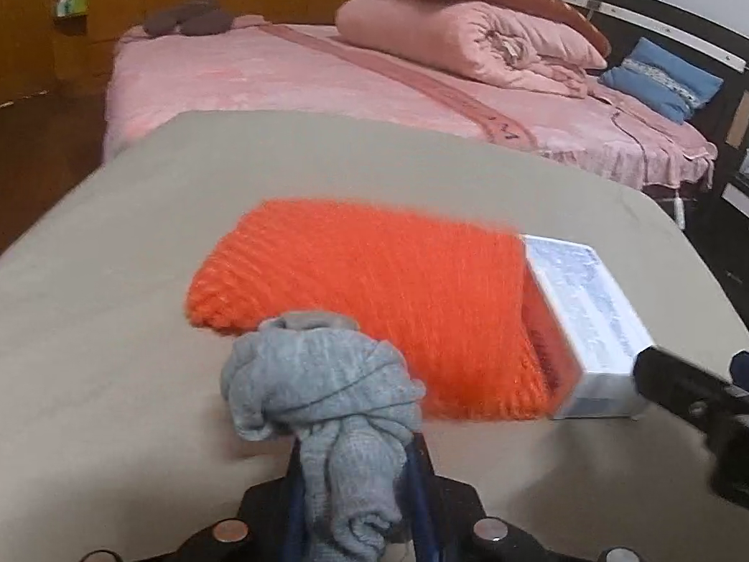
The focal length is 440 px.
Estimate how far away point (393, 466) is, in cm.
10.1
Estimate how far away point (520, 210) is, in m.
0.32
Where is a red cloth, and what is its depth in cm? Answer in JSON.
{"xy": [436, 287], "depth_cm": 17.8}
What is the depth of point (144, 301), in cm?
19.8
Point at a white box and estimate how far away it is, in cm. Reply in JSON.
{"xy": [599, 328], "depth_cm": 17.8}
